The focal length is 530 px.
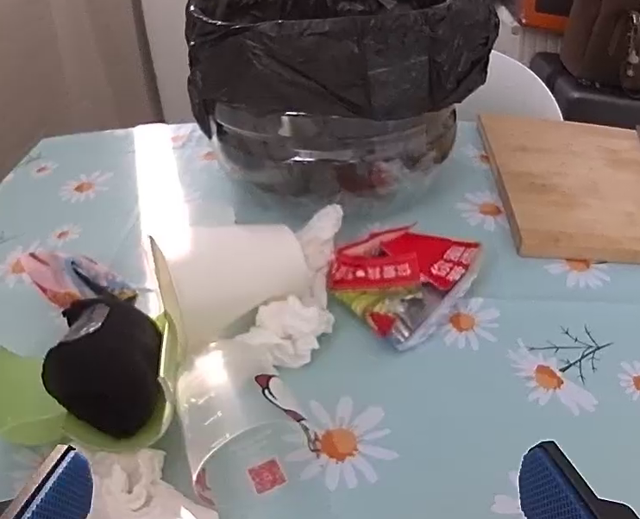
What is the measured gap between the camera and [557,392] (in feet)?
1.05

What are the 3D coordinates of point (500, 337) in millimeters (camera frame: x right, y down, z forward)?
(129, 54, 361)

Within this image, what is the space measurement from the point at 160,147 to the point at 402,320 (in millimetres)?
403

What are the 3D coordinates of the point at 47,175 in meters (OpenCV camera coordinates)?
(-0.332, -0.109, 0.588)

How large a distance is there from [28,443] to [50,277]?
130mm

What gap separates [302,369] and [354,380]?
0.119 feet

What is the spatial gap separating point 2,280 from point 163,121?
131.7 centimetres

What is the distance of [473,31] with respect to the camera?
0.37 meters

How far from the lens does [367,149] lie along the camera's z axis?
0.40 metres

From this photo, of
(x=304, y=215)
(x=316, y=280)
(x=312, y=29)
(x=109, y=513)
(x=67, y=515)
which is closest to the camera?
(x=67, y=515)

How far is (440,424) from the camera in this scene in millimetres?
310

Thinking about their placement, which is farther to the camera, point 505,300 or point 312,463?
point 505,300

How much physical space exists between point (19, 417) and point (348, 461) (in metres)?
0.21

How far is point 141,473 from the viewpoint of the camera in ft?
0.86

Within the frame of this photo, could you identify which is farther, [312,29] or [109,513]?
[312,29]

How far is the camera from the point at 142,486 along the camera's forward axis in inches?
10.01

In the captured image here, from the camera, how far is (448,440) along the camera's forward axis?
29.9 cm

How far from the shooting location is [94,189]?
21.70 inches

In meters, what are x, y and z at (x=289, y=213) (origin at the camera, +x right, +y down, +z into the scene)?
(-0.028, -0.042, 0.485)

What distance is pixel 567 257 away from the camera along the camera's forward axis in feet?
1.37

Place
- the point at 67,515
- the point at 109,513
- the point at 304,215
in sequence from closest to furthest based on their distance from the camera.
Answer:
the point at 67,515 < the point at 109,513 < the point at 304,215

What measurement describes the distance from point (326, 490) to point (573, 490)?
0.705 feet

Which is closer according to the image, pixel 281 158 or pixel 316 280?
pixel 316 280
